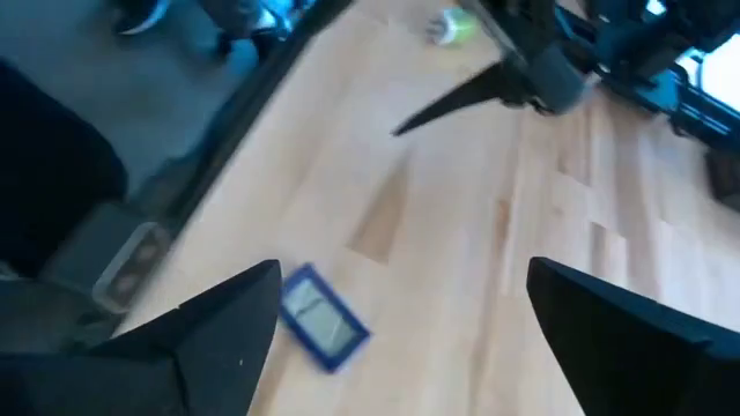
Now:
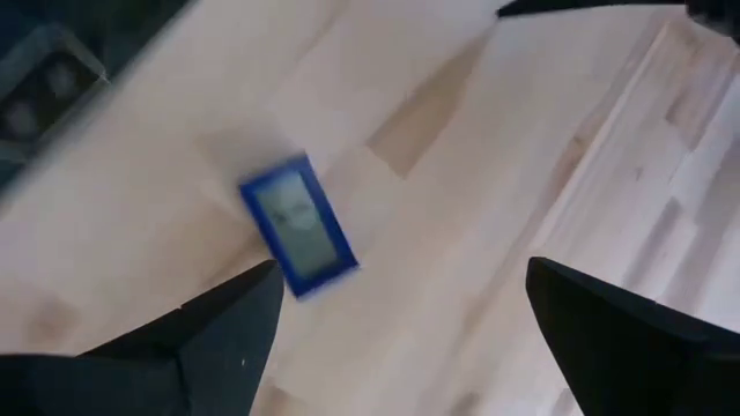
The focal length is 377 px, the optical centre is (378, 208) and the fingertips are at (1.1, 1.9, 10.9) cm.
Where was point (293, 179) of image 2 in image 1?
[304, 283]
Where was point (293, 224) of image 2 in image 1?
[312, 314]
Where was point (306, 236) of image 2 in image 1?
[325, 322]
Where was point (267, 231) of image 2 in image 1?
[295, 325]
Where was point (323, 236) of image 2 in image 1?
[338, 319]
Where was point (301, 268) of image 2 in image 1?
[327, 349]
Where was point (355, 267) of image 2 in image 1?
[369, 336]
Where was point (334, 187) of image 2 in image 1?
[337, 281]
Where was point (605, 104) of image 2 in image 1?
[509, 174]
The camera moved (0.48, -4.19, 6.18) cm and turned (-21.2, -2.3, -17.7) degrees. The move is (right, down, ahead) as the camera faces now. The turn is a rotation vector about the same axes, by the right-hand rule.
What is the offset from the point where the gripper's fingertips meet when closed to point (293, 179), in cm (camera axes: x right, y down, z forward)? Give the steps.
In image 1: (304, 283)
Lens distortion: small
With the camera's turn undone = (304, 283) rotated by (21.2, 2.3, 17.7) degrees = (322, 120)
Shift in y = 120 − 179 = -59 px
Pixels from centre = 120 − 208 = -88 px
Depth = (focal length × move down − pixels from centre × move ahead) / shift = (377 × (-4.19) − (-88) × 6.18) / (-59) = (-1579.63 − (-543.84)) / (-59) = -1035.79 / (-59) = 17.6 cm
Right of the camera = (x − centre x) × depth / focal length = (293 − 378) × 17.6 / 377 = -4.0 cm
Down from the camera = (y − centre y) × depth / focal length = (179 − 208) × 17.6 / 377 = -1.4 cm
Offset = (right, down, depth) − fingertips = (-4.0, -1.4, 17.6) − (1.1, 1.9, 10.9) = (-5.1, -3.3, 6.7) cm
Would closing now pinch that exact spot? no
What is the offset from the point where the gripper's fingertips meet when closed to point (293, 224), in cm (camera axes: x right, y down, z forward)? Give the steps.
In image 1: (312, 314)
Lens distortion: small
With the camera's turn undone = (312, 314) rotated by (21.2, 2.3, 17.7) degrees = (322, 152)
Shift in y = 152 − 224 = -72 px
Pixels from centre = 152 − 208 = -56 px
Depth = (focal length × move down − pixels from centre × move ahead) / shift = (377 × (-4.19) − (-56) × 6.18) / (-72) = (-1579.63 − (-346.08)) / (-72) = -1233.55 / (-72) = 17.1 cm
Right of the camera = (x − centre x) × depth / focal length = (293 − 378) × 17.1 / 377 = -3.9 cm
Down from the camera = (y − centre y) × depth / focal length = (224 − 208) × 17.1 / 377 = 0.7 cm
Offset = (right, down, depth) − fingertips = (-3.9, 0.7, 17.1) − (1.1, 1.9, 10.9) = (-5.0, -1.2, 6.2) cm
Would closing now pinch that exact spot? no
